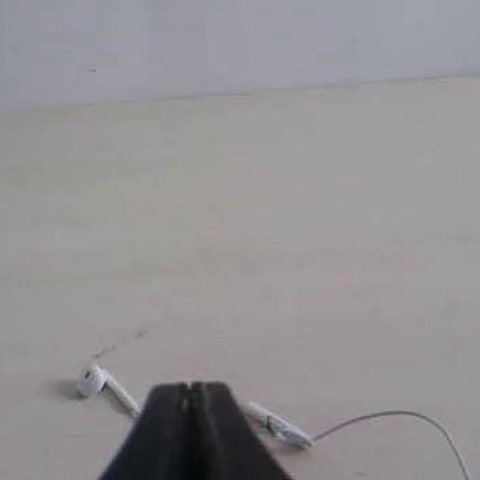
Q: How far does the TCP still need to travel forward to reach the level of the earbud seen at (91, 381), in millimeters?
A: about 213mm
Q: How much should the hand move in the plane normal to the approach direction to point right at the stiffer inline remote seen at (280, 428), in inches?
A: right: 2in, then down: 5in
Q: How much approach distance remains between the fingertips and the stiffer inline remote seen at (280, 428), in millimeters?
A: about 178mm
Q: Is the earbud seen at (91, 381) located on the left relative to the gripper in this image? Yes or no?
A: yes
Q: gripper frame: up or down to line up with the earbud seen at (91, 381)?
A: down
